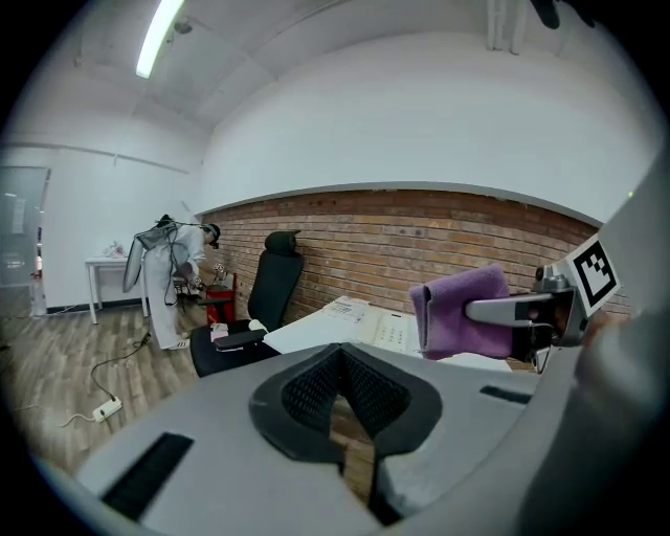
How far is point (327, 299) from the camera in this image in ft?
3.45

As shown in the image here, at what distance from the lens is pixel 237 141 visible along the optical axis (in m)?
1.42

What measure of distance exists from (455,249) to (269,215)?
1.40 m

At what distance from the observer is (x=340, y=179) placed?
0.83 m

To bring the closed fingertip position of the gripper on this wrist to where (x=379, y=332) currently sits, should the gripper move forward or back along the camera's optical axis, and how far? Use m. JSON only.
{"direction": "forward", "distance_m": 0.394}

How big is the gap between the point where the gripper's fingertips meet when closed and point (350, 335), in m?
0.49

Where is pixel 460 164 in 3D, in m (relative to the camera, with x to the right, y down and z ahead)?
(0.579, -0.478, 0.554)

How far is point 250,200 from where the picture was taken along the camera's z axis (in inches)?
50.11

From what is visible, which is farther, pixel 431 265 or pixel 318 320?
pixel 431 265

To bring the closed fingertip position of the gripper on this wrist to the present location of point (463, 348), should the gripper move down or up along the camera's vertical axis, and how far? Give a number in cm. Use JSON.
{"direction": "down", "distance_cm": 5.0}

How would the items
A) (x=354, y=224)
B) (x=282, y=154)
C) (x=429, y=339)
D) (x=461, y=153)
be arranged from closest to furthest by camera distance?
(x=429, y=339), (x=461, y=153), (x=354, y=224), (x=282, y=154)

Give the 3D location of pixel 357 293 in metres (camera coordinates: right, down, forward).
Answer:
(0.128, 0.165, 0.954)

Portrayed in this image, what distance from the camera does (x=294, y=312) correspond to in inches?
46.65

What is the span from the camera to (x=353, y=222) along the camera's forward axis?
3.145ft

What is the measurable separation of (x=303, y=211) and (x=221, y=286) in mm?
1375

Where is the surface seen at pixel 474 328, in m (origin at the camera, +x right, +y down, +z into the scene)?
(0.168, 0.075, 0.150)

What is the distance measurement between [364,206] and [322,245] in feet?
1.22

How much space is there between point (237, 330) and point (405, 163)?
1.42 metres

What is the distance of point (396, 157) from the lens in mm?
690

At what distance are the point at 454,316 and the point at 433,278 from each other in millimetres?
697

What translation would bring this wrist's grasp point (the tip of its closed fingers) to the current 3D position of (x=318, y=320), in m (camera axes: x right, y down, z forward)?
(-0.083, 0.177, 0.538)

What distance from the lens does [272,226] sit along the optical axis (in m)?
1.29

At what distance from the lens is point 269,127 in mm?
1151

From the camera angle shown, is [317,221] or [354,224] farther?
[317,221]

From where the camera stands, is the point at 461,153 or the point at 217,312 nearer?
the point at 461,153

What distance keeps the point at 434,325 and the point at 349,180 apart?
842 mm

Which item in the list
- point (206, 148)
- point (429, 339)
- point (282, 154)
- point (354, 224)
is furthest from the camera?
point (206, 148)
